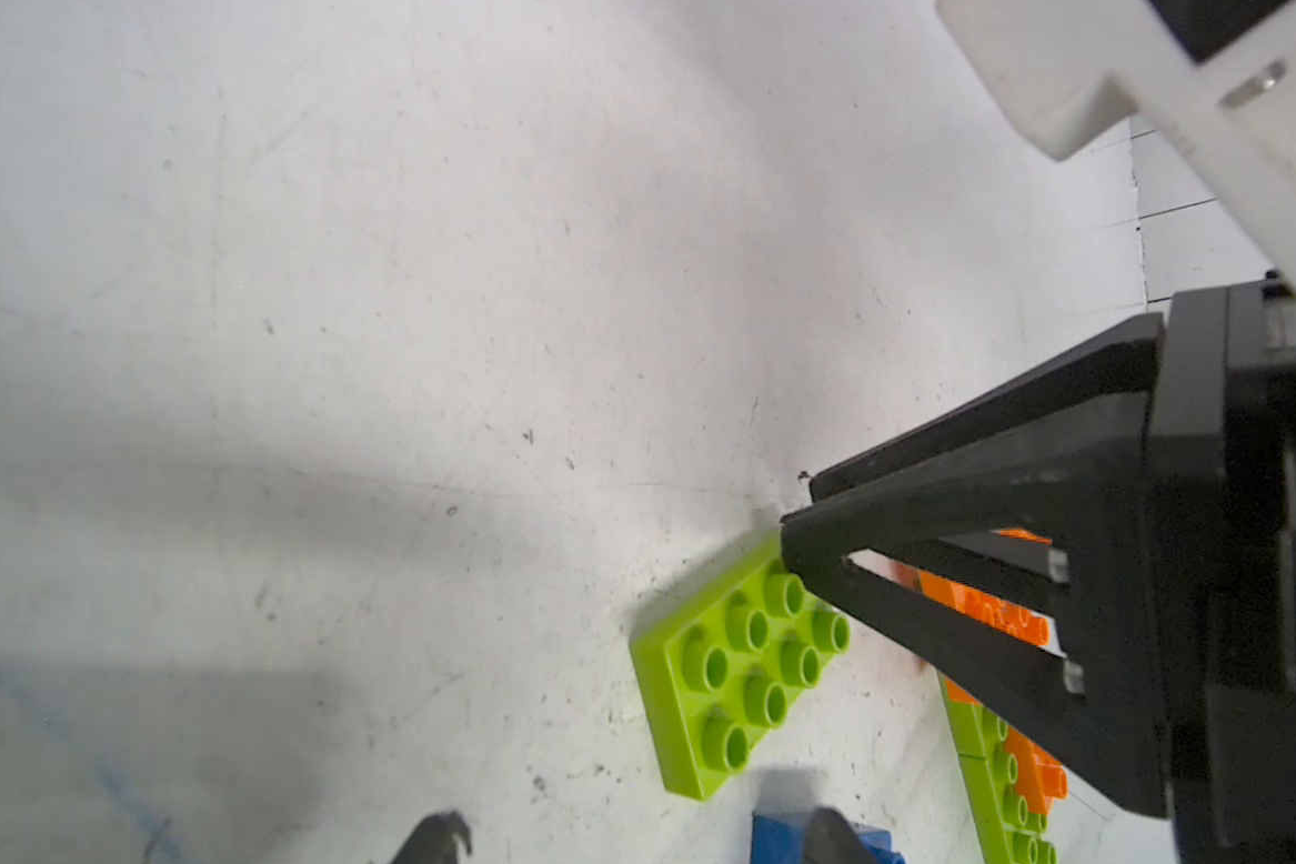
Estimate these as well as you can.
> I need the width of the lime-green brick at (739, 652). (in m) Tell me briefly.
In reality, the lime-green brick at (739, 652) is 0.033 meters wide.
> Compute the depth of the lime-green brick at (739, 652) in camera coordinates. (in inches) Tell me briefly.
Measured from the camera, the lime-green brick at (739, 652) is 6.4 inches away.
